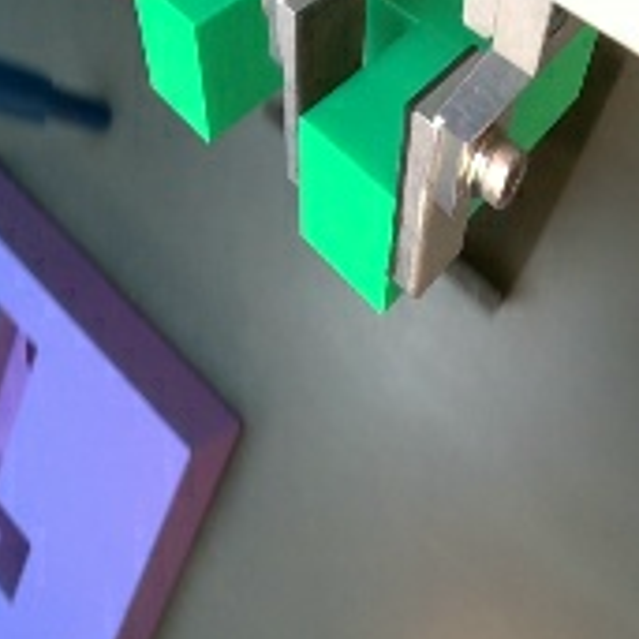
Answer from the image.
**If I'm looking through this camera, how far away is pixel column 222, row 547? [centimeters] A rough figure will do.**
34 cm from the camera.

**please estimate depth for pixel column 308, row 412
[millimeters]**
Maybe 315 mm.

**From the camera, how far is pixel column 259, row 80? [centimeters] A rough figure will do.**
I'd estimate 19 cm.

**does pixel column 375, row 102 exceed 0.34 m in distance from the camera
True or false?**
false

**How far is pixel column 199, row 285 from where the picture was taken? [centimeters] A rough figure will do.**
Pixel column 199, row 285 sits about 34 cm away.

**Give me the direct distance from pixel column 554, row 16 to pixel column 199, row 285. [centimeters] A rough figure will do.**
Roughly 26 cm.

